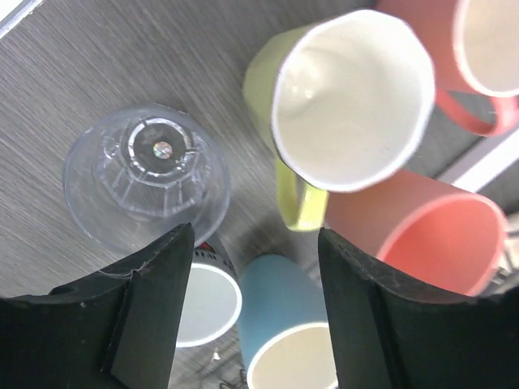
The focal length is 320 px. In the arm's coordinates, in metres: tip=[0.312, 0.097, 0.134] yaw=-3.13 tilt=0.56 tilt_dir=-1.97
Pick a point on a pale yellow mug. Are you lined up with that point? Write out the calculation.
Pale yellow mug: pixel (339, 88)
Where the gripper would land: (220, 163)
Gap right in the picture ≈ 0.074 m
Gap up in the picture ≈ 0.061 m
Picture right, in the arm's axes = (cos(yaw), sin(yaw)) = (cos(-3.13), sin(-3.13)) = (-1.000, -0.012)
Picture up, in the arm's axes = (-sin(yaw), cos(yaw)) = (0.012, -1.000)
Move = gap right × picture right + gap up × picture up = 0.074 × (-1.000, -0.012) + 0.061 × (0.012, -1.000) = (-0.073, -0.062) m
Goal = tip + move = (0.312, 0.097) + (-0.073, -0.062) = (0.239, 0.035) m
Distance to move = √((-0.073)² + (-0.062)²) = 0.096 m
Lined up (within 0.02 m)? 0.096 ≥ 0.02, so no
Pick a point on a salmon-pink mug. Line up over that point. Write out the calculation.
Salmon-pink mug: pixel (489, 68)
Where the gripper would land: (220, 163)
Gap right in the picture ≈ 0.146 m
Gap up in the picture ≈ 0.074 m
Picture right, in the arm's axes = (cos(yaw), sin(yaw)) = (cos(-3.13), sin(-3.13)) = (-1.000, -0.012)
Picture up, in the arm's axes = (-sin(yaw), cos(yaw)) = (0.012, -1.000)
Move = gap right × picture right + gap up × picture up = 0.146 × (-1.000, -0.012) + 0.074 × (0.012, -1.000) = (-0.145, -0.076) m
Goal = tip + move = (0.312, 0.097) + (-0.145, -0.076) = (0.167, 0.021) m
Distance to move = √((-0.145)² + (-0.076)²) = 0.164 m
Lined up to begin with (within 0.02 m)? 0.164 ≥ 0.02, so no
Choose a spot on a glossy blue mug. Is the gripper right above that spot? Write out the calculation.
Glossy blue mug: pixel (284, 331)
Where the gripper would land: (220, 163)
Gap right in the picture ≈ 0.026 m
Gap up in the picture ≈ -0.088 m
Picture right, in the arm's axes = (cos(yaw), sin(yaw)) = (cos(-3.13), sin(-3.13)) = (-1.000, -0.012)
Picture up, in the arm's axes = (-sin(yaw), cos(yaw)) = (0.012, -1.000)
Move = gap right × picture right + gap up × picture up = 0.026 × (-1.000, -0.012) + (-0.088) × (0.012, -1.000) = (-0.027, 0.088) m
Goal = tip + move = (0.312, 0.097) + (-0.027, 0.088) = (0.285, 0.185) m
Distance to move = √((-0.027)² + 0.088²) = 0.092 m
Lined up (within 0.02 m)? 0.092 ≥ 0.02, so no
